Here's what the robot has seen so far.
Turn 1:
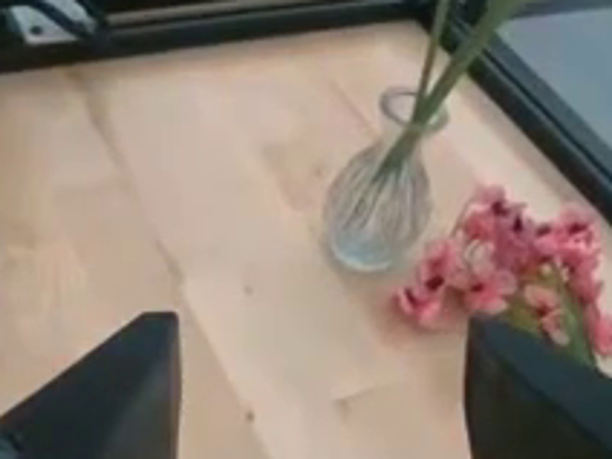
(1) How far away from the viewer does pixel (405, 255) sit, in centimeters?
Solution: Depth: 57.0 centimetres.
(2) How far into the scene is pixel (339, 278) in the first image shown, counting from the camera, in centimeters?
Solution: About 55.7 centimetres.
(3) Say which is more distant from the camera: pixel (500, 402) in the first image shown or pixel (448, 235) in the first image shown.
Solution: That would be pixel (448, 235) in the first image shown.
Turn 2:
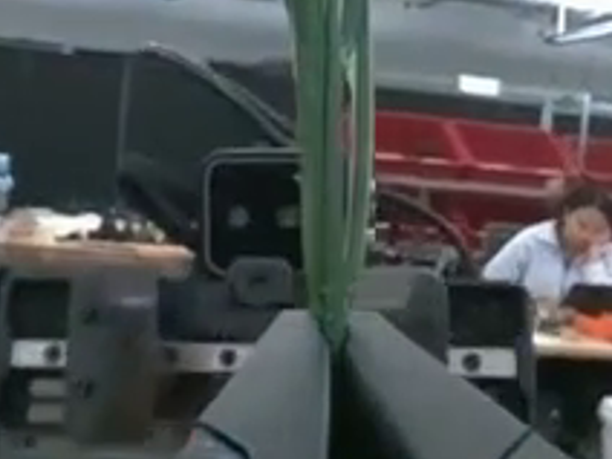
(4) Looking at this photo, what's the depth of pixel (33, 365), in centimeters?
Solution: I'd estimate 31.2 centimetres.
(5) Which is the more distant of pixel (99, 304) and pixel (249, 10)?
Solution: That would be pixel (249, 10).
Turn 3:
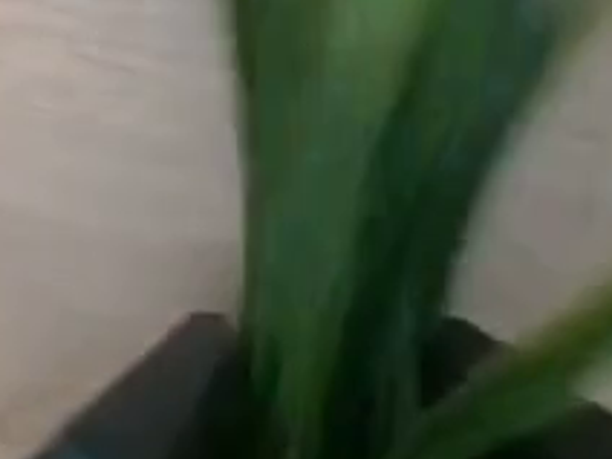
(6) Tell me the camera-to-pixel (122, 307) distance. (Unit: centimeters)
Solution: The depth is 11.0 centimetres.
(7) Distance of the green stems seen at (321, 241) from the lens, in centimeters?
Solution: Depth: 9.6 centimetres.
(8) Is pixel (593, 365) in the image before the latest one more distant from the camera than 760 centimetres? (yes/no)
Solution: No
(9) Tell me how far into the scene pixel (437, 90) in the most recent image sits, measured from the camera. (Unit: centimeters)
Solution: I'd say 10.0 centimetres.
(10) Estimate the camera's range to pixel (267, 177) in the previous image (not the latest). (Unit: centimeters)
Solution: I'd estimate 34.7 centimetres.
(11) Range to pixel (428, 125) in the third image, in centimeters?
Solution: It's about 10.0 centimetres away.
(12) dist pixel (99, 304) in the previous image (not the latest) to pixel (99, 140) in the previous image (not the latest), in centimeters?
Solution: Approximately 411.5 centimetres.
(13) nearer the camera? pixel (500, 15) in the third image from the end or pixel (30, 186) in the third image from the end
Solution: Pixel (500, 15) in the third image from the end is the nearer one.
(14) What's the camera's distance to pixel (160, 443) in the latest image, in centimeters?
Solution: Around 7.1 centimetres.
